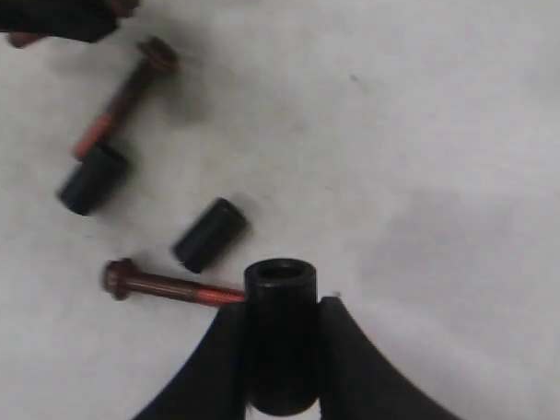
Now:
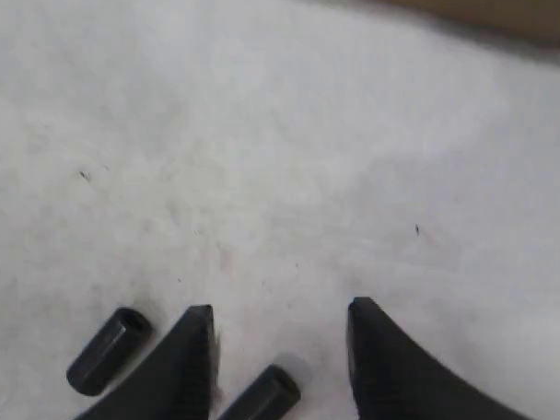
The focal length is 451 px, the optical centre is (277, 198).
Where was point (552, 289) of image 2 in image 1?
[472, 141]
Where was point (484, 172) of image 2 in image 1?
[420, 32]
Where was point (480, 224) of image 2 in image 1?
[411, 79]
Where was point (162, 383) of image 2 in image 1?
on the gripper
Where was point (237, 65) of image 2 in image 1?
out of view
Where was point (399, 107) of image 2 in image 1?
out of view
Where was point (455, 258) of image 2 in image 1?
[385, 109]
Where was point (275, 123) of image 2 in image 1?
out of view
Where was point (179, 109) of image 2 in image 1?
out of view
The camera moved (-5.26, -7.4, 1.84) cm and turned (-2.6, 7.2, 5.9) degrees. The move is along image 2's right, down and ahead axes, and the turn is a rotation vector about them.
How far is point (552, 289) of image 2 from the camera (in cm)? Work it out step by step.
Same point in image 1: (472, 141)
Lens distortion: small
With the camera's turn undone = (472, 141) rotated by (2.6, -7.2, -5.9) degrees = (402, 107)
Shift in y = 107 − 289 = -182 px
Pixels from centre = 107 − 198 = -91 px
Depth = (focal length × move down − pixels from centre × move ahead) ÷ shift = (451 × (-7.4) − (-91) × 1.84) ÷ (-182) = (-3337.4 − (-167.44)) ÷ (-182) = -3169.96 ÷ (-182) = 17.4 cm
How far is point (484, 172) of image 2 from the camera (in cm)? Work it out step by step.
Same point in image 1: (420, 32)
Lens distortion: small
With the camera's turn undone = (420, 32) rotated by (2.6, -7.2, -5.9) degrees = (343, 3)
Shift in y = 3 − 172 = -169 px
Pixels from centre = 3 − 198 = -195 px
Depth = (focal length × move down − pixels from centre × move ahead) ÷ shift = (451 × (-7.4) − (-195) × 1.84) ÷ (-169) = (-3337.4 − (-358.8)) ÷ (-169) = -2978.6 ÷ (-169) = 17.6 cm
